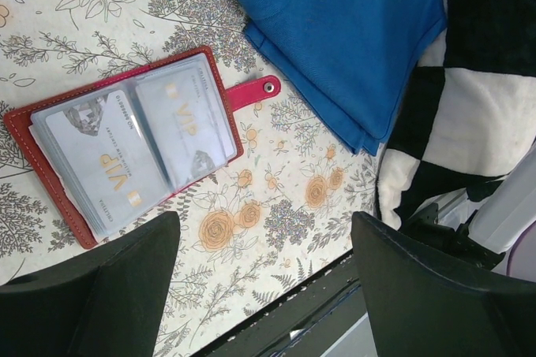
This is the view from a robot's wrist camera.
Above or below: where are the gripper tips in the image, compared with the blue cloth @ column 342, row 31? below
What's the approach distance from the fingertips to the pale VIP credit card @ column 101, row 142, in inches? 3.2 in
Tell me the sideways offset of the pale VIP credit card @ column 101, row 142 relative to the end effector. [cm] left 11.3 cm
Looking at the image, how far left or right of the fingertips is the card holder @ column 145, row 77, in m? left 0.090 m
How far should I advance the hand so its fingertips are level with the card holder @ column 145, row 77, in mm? 130 mm
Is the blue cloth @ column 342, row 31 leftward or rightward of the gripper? right
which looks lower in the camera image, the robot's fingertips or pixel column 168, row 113 the robot's fingertips
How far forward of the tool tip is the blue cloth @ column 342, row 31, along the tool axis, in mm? 268 mm
